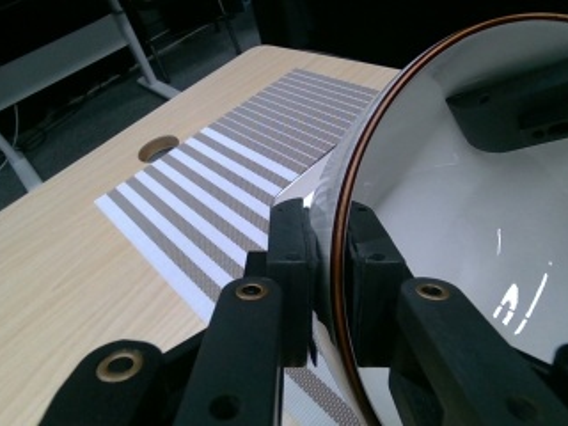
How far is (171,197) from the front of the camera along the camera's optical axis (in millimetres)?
377

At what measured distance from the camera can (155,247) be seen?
334mm

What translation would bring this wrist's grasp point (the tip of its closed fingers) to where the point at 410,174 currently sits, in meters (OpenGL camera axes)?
(0.031, 0.020, -0.012)

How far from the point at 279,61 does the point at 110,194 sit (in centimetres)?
29.0

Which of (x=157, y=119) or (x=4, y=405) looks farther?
(x=157, y=119)

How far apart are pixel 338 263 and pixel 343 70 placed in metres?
0.450

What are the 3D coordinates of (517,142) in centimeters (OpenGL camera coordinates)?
(6.2, 1.9, -10.1)

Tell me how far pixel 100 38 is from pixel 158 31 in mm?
629

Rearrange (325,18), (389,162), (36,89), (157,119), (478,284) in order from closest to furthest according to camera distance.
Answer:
(389,162) → (478,284) → (157,119) → (325,18) → (36,89)

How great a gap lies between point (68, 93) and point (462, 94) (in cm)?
235.1

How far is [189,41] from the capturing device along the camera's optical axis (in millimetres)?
2419

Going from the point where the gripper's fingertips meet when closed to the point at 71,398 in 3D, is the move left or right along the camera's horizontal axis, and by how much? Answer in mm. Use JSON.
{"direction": "left", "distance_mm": 38}

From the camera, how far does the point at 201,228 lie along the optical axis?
33.9cm

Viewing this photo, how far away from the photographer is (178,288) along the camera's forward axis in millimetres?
299

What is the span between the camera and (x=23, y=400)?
261mm

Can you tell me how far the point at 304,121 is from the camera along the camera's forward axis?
0.418m

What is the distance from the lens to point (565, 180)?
12.6cm

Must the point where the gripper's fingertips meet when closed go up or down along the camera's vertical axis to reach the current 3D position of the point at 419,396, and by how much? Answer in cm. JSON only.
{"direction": "down", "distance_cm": 2.3}

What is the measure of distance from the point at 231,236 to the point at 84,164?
247mm

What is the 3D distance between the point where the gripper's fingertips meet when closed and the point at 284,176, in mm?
253

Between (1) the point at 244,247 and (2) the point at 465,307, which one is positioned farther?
(1) the point at 244,247

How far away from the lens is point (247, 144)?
411mm

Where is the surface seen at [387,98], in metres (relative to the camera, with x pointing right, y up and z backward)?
(0.023, 0.026, -0.086)

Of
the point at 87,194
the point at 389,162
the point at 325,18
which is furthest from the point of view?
the point at 325,18

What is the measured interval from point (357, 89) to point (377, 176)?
1.141 ft

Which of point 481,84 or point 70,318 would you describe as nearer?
point 481,84

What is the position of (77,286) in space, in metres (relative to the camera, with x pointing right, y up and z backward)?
(-0.174, -0.062, -0.323)
